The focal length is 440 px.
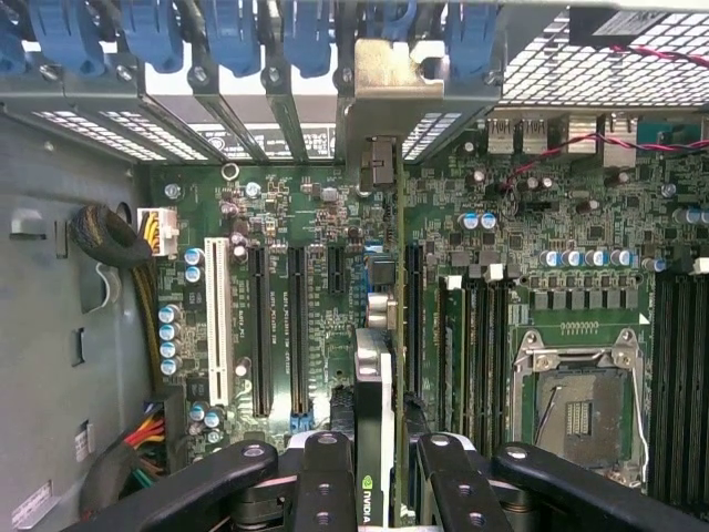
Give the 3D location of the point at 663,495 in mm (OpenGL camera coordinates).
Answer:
(179, -130, -250)

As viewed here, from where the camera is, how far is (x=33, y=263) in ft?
0.485

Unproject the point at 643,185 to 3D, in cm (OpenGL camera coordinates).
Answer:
(16.1, 4.8, -24.1)

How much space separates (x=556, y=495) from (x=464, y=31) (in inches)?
4.23

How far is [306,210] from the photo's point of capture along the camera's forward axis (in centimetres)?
23.2

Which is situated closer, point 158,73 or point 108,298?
point 158,73

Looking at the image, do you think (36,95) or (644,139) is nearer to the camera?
(36,95)

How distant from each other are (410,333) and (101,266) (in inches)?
5.94

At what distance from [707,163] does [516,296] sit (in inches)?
5.19

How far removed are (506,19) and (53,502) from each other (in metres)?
0.216

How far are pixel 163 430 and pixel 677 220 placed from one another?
0.296 meters

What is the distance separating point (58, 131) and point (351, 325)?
0.155m

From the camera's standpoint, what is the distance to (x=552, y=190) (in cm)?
23.7

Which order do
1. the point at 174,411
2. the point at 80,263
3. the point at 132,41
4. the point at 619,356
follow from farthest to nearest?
the point at 619,356 → the point at 174,411 → the point at 80,263 → the point at 132,41

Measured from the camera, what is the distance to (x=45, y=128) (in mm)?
145

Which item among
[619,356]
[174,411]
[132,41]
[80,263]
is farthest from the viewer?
[619,356]

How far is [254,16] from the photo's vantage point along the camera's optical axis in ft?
0.355

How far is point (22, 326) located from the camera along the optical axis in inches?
5.61

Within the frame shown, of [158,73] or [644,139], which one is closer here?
[158,73]

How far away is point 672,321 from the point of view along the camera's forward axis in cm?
24.4

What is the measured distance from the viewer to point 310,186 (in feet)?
0.758

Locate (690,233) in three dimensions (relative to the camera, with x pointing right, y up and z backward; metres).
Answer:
(0.190, 0.021, -0.243)

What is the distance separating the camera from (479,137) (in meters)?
0.226
